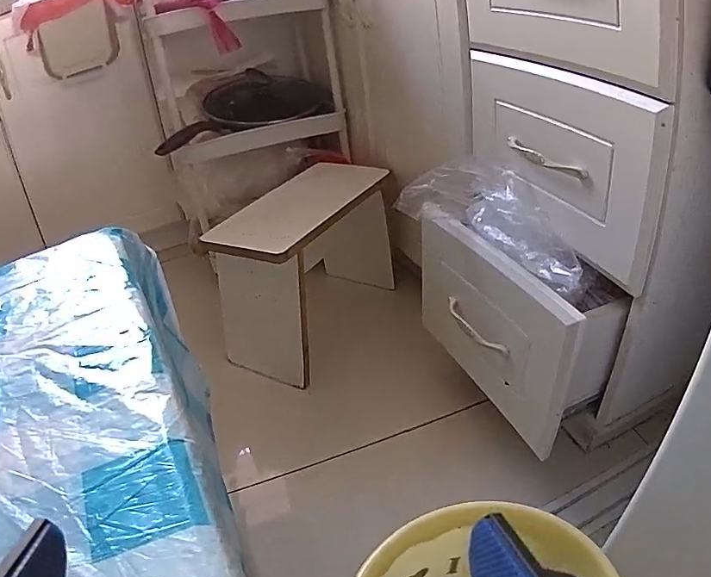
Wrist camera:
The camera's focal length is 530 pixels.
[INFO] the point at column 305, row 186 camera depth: 96.3 cm
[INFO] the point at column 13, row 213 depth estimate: 109.6 cm
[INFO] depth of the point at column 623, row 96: 47.0 cm
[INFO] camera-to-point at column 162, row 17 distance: 84.9 cm
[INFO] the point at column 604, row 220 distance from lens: 55.3 cm
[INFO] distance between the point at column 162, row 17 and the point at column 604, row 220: 80.4 cm
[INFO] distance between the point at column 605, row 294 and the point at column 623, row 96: 22.8 cm
